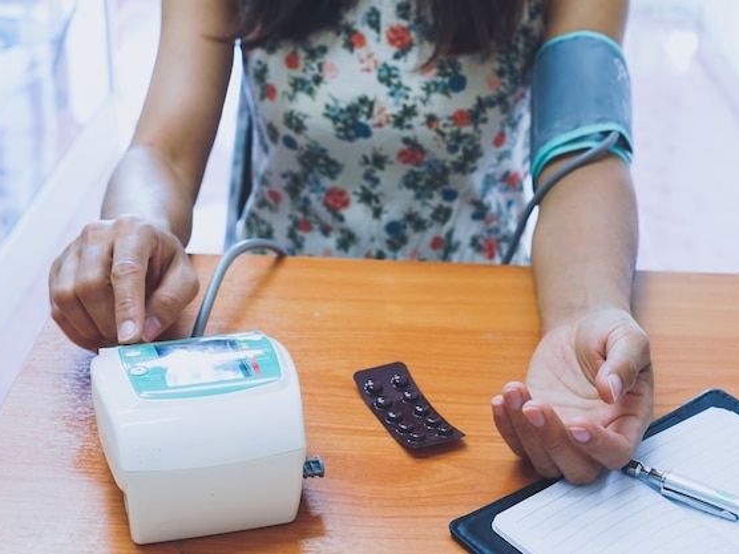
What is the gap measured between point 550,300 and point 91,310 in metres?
0.38

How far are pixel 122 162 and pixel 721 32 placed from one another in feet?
10.9

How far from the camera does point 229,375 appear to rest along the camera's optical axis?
63 cm

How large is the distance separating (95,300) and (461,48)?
0.53m

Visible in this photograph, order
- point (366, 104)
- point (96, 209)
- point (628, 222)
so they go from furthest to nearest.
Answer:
point (96, 209)
point (366, 104)
point (628, 222)

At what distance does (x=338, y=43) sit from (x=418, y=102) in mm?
111

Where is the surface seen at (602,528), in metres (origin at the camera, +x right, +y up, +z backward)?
(0.15, -0.16, -0.62)

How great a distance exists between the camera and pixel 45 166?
2492mm

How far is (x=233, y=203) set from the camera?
49.5 inches

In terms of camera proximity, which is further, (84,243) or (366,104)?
(366,104)

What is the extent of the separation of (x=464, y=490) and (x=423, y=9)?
62 cm

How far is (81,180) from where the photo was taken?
2616mm

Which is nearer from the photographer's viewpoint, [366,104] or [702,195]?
[366,104]

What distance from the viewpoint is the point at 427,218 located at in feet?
3.92

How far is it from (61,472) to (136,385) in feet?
0.33

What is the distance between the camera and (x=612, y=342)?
708mm

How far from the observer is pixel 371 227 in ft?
3.90

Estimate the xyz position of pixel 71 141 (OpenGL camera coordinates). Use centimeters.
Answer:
(-79, 36, -263)

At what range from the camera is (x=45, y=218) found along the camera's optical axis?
2362mm

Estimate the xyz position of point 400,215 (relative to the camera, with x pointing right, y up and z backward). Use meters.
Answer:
(0.04, 0.07, -1.19)

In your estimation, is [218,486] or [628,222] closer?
[218,486]

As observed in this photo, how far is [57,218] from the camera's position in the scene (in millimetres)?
2429

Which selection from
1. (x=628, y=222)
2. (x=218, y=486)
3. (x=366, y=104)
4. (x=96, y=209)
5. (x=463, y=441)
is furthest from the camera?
(x=96, y=209)
